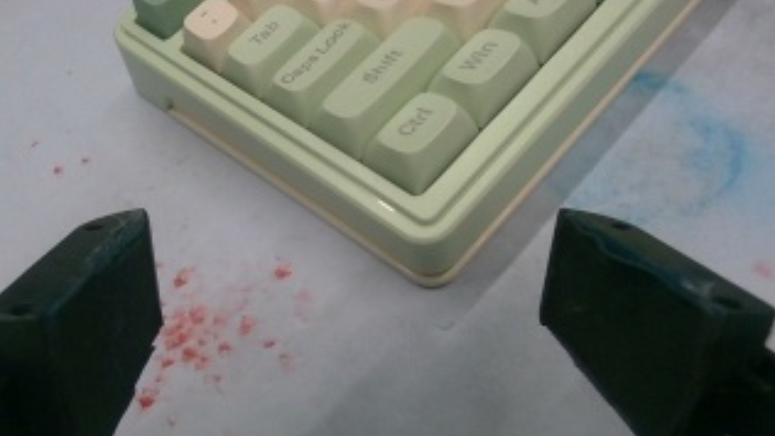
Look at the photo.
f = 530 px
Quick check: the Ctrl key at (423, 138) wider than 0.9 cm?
yes
